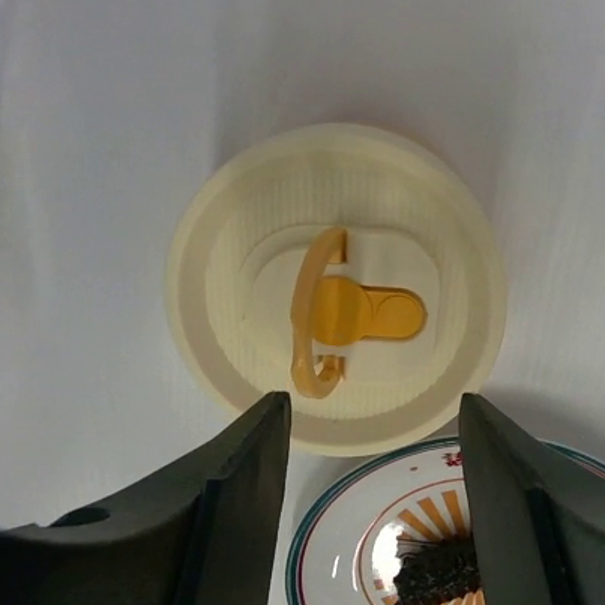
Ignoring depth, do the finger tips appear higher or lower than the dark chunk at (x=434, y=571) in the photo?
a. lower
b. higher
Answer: b
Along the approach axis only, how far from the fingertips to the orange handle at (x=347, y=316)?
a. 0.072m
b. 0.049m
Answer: b
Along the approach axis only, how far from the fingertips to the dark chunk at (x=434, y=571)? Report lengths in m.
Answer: 0.015m.
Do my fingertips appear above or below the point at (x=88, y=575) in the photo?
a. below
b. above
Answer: b
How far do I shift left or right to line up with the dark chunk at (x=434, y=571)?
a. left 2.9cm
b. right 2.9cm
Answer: b
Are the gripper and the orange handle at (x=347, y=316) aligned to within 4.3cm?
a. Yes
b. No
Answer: a
